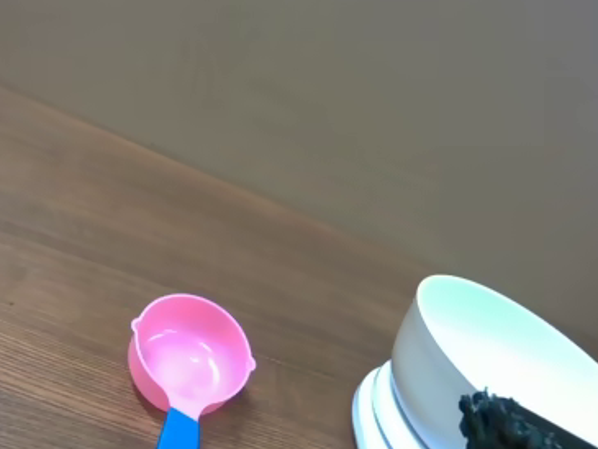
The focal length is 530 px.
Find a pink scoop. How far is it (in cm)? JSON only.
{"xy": [190, 361], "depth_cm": 34.0}
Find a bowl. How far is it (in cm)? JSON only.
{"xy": [475, 344], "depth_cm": 40.5}
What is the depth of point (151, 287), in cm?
40.7
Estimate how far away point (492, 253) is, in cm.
66.4
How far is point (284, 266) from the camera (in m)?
0.520
